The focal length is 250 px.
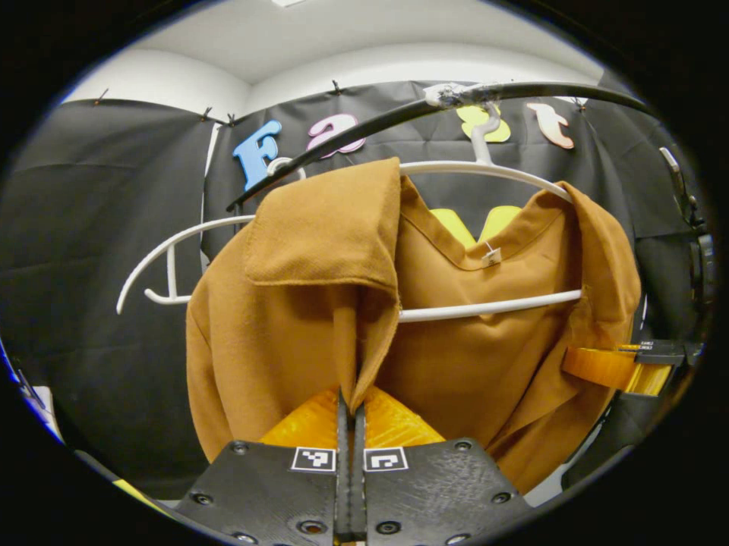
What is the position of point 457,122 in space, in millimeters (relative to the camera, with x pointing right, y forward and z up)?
(316, 618, 572)

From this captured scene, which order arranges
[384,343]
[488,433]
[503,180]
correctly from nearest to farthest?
[384,343] → [488,433] → [503,180]

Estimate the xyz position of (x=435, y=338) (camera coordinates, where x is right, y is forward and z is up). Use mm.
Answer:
(42, 135, -44)

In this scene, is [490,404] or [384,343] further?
[490,404]

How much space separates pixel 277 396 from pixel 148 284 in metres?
0.80

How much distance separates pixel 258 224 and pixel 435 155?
2.400 ft

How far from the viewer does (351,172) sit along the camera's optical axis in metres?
0.11

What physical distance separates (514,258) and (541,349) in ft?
0.27

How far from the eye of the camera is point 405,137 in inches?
26.83

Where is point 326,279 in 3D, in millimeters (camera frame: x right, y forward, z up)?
(-14, 87, -3)

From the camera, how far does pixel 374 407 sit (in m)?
0.10

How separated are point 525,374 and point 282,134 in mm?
1079

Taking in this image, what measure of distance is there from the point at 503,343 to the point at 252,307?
0.15 meters

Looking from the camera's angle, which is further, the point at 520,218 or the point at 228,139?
the point at 228,139

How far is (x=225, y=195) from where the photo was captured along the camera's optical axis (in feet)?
2.67

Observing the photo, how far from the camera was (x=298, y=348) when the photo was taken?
0.11 metres

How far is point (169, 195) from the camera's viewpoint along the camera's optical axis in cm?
62.6

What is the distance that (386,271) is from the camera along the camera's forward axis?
0.301ft

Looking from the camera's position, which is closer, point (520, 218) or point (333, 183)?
point (333, 183)

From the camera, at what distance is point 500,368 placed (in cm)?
13.4

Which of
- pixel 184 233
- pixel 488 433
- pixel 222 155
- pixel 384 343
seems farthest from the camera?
pixel 222 155

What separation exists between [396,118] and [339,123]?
0.77 metres

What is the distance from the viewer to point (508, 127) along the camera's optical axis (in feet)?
1.83
